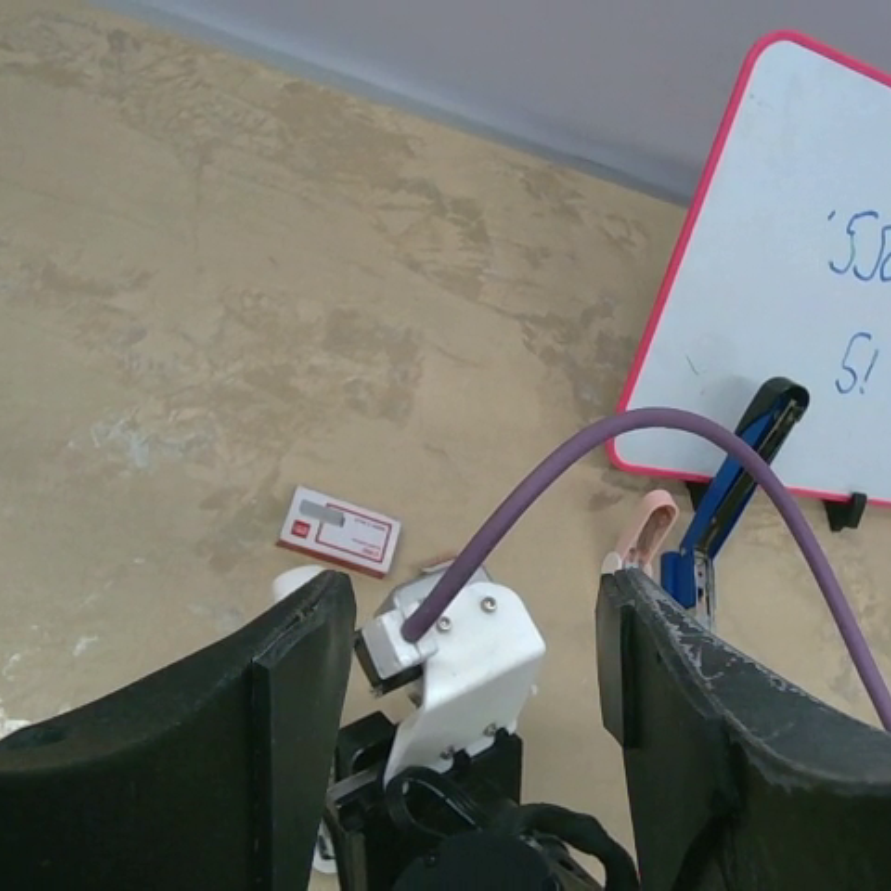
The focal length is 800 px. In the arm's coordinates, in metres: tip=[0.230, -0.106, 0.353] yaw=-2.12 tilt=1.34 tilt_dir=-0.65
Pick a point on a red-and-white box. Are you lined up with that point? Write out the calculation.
Red-and-white box: pixel (344, 533)
Where the gripper would land, going straight down: (252, 777)
Error right in the picture ≈ 0.030 m
Error up in the picture ≈ 0.139 m
Picture right, in the arm's axes = (cos(yaw), sin(yaw)) = (cos(-2.12), sin(-2.12)) = (-0.522, -0.853)
Picture up, in the arm's axes = (-sin(yaw), cos(yaw)) = (0.853, -0.522)
Move = error right × picture right + error up × picture up = 0.030 × (-0.522, -0.853) + 0.139 × (0.853, -0.522) = (0.103, -0.098) m
Goal = tip + move = (0.230, -0.106) + (0.103, -0.098) = (0.333, -0.204) m
Distance to move = √(0.103² + (-0.098)²) = 0.142 m
Lined up (within 0.02 m)? 0.142 ≥ 0.02, so no
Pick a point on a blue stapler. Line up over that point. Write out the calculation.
Blue stapler: pixel (780, 400)
Where the gripper would land, going straight down: (252, 777)
Error right in the picture ≈ 0.282 m
Error up in the picture ≈ 0.232 m
Picture right, in the arm's axes = (cos(yaw), sin(yaw)) = (cos(-2.12), sin(-2.12)) = (-0.522, -0.853)
Picture up, in the arm's axes = (-sin(yaw), cos(yaw)) = (0.853, -0.522)
Move = error right × picture right + error up × picture up = 0.282 × (-0.522, -0.853) + 0.232 × (0.853, -0.522) = (0.051, -0.362) m
Goal = tip + move = (0.230, -0.106) + (0.051, -0.362) = (0.281, -0.468) m
Distance to move = √(0.051² + (-0.362)²) = 0.366 m
Lined up already (within 0.02 m)? 0.366 ≥ 0.02, so no
